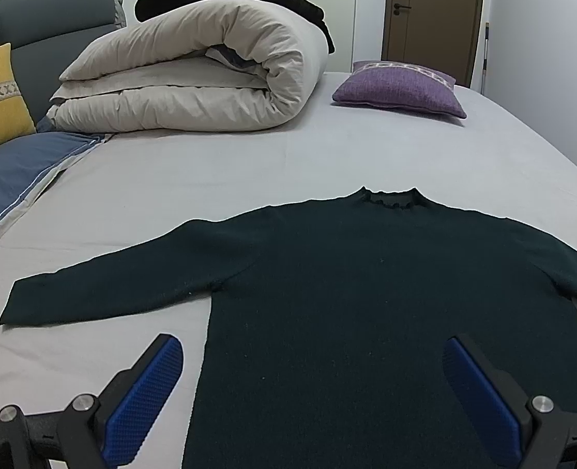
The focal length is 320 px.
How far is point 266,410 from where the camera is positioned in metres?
0.247

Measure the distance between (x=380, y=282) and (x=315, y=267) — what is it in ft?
0.263

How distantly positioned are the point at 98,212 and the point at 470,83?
300.6 cm

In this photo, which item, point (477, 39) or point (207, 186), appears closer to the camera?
point (207, 186)

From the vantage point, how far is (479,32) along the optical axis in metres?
2.017

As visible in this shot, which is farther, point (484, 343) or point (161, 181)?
point (161, 181)

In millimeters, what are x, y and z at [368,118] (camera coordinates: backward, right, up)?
(-835, 221, 329)

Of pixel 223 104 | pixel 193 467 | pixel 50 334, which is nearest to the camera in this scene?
pixel 193 467

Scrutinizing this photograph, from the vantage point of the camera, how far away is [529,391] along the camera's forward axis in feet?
0.740

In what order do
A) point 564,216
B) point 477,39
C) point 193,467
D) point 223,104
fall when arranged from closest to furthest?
1. point 193,467
2. point 564,216
3. point 223,104
4. point 477,39

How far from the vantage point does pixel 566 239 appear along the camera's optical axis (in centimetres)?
40.8

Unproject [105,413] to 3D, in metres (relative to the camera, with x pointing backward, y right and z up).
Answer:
(-0.064, -0.050, -0.047)

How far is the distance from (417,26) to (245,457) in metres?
2.975

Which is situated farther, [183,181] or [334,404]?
[183,181]

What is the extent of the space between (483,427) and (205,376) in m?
0.259

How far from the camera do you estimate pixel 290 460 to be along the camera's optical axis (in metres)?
0.209

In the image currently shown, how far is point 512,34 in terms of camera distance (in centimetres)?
161.7

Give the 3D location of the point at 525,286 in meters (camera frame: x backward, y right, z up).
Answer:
(-0.330, 0.312, -0.067)

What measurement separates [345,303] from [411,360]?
97 mm

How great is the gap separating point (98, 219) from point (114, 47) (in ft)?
1.883

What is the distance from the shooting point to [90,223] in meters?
0.494

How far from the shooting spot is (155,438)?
22.6 cm

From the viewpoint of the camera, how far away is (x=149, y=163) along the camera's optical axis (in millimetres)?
656
